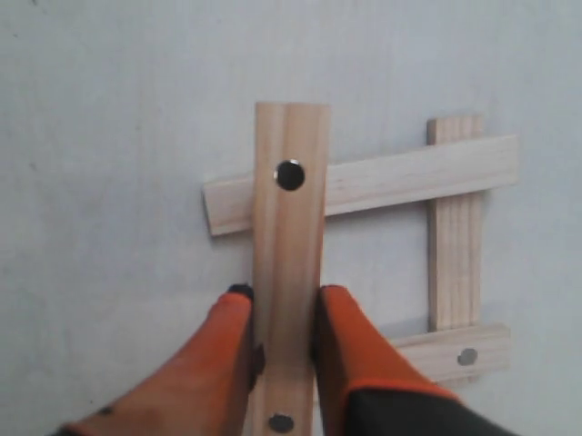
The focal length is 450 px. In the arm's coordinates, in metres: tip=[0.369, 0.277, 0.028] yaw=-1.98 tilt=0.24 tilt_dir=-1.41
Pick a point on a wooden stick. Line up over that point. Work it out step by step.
Wooden stick: at (292, 131)
Going straight down, the gripper lands at: (287, 317)
Offset right in the image ≈ -0.004 m
Offset up in the image ≈ 0.051 m
Image right, in the arm's axes = (cos(yaw), sin(yaw)) = (cos(-1.98), sin(-1.98)) = (-0.398, -0.917)
Image up, in the arm's axes = (-sin(yaw), cos(yaw)) = (0.917, -0.398)
Move = offset right × image right + offset up × image up = -0.004 × (-0.398, -0.917) + 0.051 × (0.917, -0.398) = (0.048, -0.017) m
New position = tip + move = (0.369, 0.277) + (0.048, -0.017) = (0.417, 0.260) m
Length of the move = √(0.048² + (-0.017)²) = 0.051 m
Lined up to begin with (within 0.02 m)? 0.051 ≥ 0.02, so no
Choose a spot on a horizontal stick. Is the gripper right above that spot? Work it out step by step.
Horizontal stick: at (453, 168)
Going straight down, the gripper lands at: (287, 317)
Offset right in the image ≈ 0.068 m
Offset up in the image ≈ 0.034 m
Image right, in the arm's axes = (cos(yaw), sin(yaw)) = (cos(-1.98), sin(-1.98)) = (-0.398, -0.917)
Image up, in the arm's axes = (-sin(yaw), cos(yaw)) = (0.917, -0.398)
Move = offset right × image right + offset up × image up = 0.068 × (-0.398, -0.917) + 0.034 × (0.917, -0.398) = (0.004, -0.076) m
New position = tip + move = (0.369, 0.277) + (0.004, -0.076) = (0.373, 0.201) m
Length of the move = √(0.004² + (-0.076)²) = 0.076 m
Lined up (within 0.02 m)? 0.076 ≥ 0.02, so no
